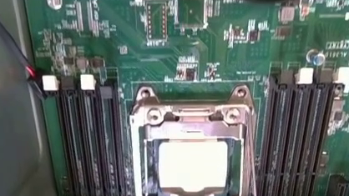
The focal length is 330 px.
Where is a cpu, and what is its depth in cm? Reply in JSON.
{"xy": [192, 165], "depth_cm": 20.4}
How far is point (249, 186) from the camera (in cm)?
21.7
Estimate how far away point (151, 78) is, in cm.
19.1
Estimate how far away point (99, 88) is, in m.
0.173
